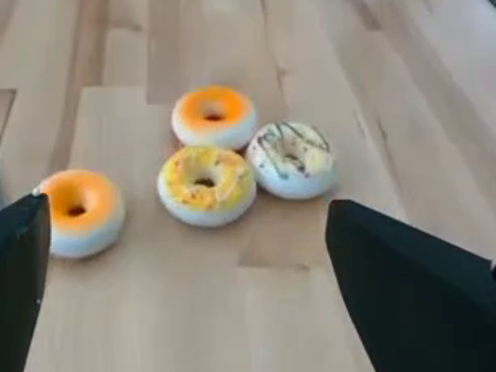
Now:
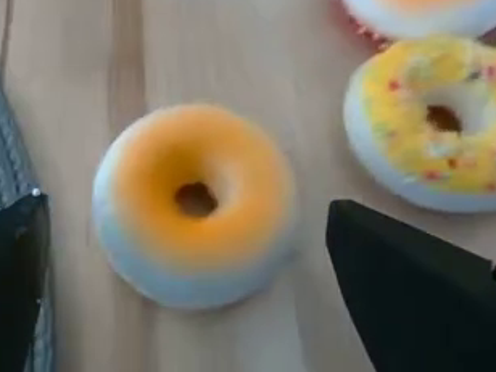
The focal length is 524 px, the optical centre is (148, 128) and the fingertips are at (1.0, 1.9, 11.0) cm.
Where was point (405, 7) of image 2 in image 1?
[197, 132]
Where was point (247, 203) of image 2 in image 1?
[95, 209]
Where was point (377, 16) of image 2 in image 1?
[185, 137]
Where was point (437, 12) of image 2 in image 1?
[212, 135]
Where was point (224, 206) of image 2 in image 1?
[86, 212]
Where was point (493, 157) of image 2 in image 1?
[212, 194]
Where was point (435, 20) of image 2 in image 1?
[211, 139]
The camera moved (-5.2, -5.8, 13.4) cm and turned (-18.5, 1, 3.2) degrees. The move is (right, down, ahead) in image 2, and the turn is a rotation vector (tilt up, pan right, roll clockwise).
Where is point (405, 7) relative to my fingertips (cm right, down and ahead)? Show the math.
Match in image 1: (197, 132)
Lens distortion: small
With the camera's turn undone = (197, 132) rotated by (18.5, -1, -3.2) degrees = (185, -45)
Shift in x = 185 - 405 = -220 px
Pixels from centre = 185 - 148 = 37 px
Depth = (focal length * move right - pixels from centre * move ahead) / shift = (524 * (-5.2) - 37 * 13.4) / (-220) = (-2724.8 - 495.8) / (-220) = -3220.6 / (-220) = 14.6 cm
Right of the camera = (x - centre x) * depth / focal length = (405 - 148) * 14.6 / 524 = 7.2 cm
Down from the camera = (y - centre y) * depth / focal length = (7 - 128) * 14.6 / 524 = -3.4 cm
From the fingertips = (right, down, depth) - fingertips = (7.2, -3.4, 14.6) - (1.0, 1.9, 11.0) = (6.2, -5.3, 3.6) cm
Between the fingers? no
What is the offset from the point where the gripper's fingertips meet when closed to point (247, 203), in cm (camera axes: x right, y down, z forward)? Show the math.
Match in image 1: (95, 209)
Lens distortion: small
With the camera's turn undone = (95, 209) rotated by (18.5, -1, -3.2) degrees = (85, 42)
Shift in x = 85 - 247 = -162 px
Pixels from centre = 85 - 148 = -63 px
Depth = (focal length * move right - pixels from centre * move ahead) / shift = (524 * (-5.2) - (-63) * 13.4) / (-162) = (-2724.8 - (-844.2)) / (-162) = -1880.6 / (-162) = 11.6 cm
Right of the camera = (x - centre x) * depth / focal length = (247 - 148) * 11.6 / 524 = 2.2 cm
Down from the camera = (y - centre y) * depth / focal length = (203 - 128) * 11.6 / 524 = 1.7 cm
From the fingertips = (right, down, depth) - fingertips = (2.2, 1.7, 11.6) - (1.0, 1.9, 11.0) = (1.2, -0.2, 0.6) cm
Between the fingers? maybe
